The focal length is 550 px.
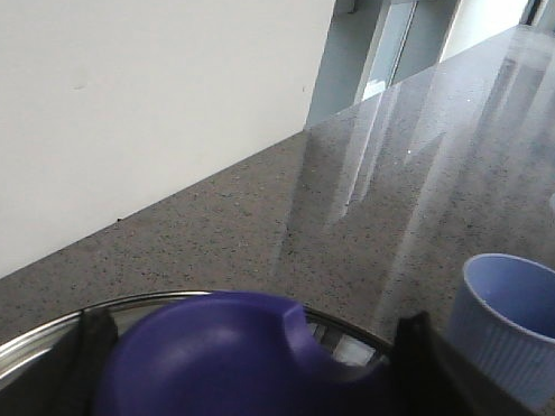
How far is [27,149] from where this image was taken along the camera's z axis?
38.2 cm

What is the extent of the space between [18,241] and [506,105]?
3.334 feet

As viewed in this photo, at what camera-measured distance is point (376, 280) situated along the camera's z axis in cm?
51.7

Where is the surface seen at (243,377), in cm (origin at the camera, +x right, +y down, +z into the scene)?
(-0.6, 3.2, 10.4)

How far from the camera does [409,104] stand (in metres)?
1.016

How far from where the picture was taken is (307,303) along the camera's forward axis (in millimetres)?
467

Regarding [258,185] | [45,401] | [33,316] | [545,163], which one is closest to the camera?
[45,401]

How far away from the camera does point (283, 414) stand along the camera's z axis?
101mm

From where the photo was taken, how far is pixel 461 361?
0.091 meters

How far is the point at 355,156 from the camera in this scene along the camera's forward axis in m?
0.759

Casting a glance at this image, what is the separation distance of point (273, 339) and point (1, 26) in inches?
12.07

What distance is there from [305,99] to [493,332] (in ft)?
1.666

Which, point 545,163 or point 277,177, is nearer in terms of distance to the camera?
point 277,177

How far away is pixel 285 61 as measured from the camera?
66.8 centimetres

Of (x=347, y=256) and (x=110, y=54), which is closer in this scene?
(x=110, y=54)

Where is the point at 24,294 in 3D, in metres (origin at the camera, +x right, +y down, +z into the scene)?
(-0.184, 0.062, 0.398)

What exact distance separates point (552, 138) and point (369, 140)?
1.328ft

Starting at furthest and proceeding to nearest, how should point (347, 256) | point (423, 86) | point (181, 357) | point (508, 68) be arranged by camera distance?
point (508, 68) → point (423, 86) → point (347, 256) → point (181, 357)

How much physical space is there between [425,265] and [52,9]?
40.2 cm

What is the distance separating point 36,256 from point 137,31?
193 mm

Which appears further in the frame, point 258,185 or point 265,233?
point 258,185

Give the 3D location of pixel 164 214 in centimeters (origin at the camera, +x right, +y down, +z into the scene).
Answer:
(-11.0, 0.7, 53.3)

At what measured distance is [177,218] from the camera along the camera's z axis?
533 millimetres
